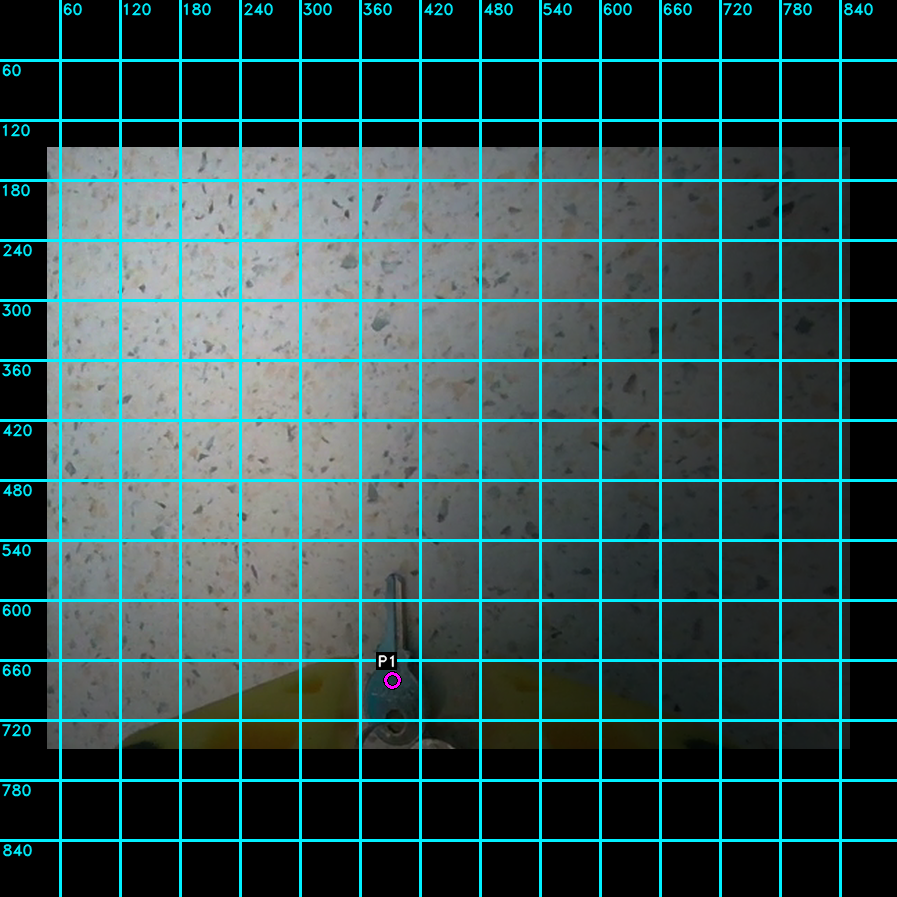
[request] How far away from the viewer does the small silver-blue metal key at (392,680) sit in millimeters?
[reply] About 107 mm.
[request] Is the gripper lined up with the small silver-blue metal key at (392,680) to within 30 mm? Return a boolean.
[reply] True
